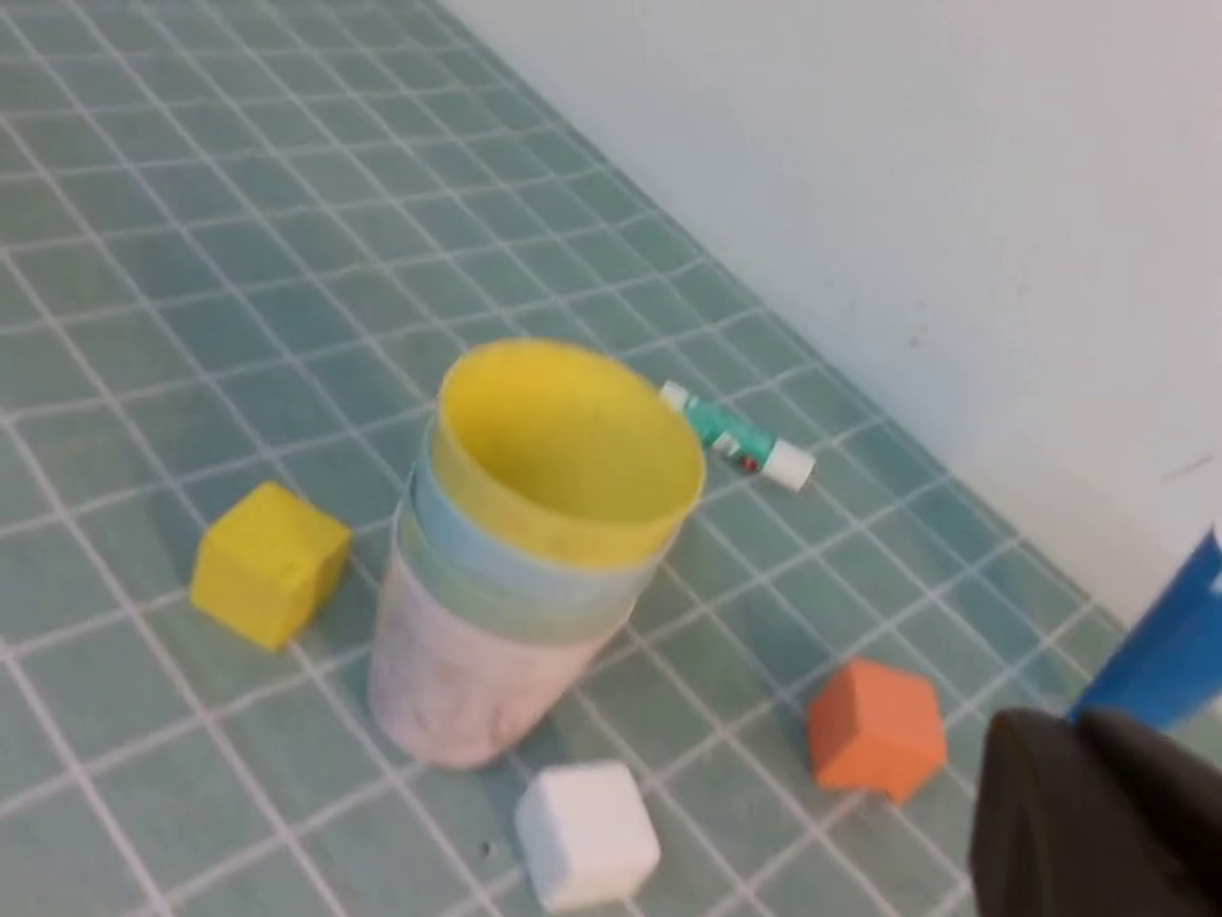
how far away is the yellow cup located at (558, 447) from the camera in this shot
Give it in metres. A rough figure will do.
0.35
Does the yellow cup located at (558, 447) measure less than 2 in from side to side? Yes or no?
no
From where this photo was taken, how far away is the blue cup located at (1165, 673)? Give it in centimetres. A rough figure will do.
43
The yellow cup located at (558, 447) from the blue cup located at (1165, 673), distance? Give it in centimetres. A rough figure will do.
25
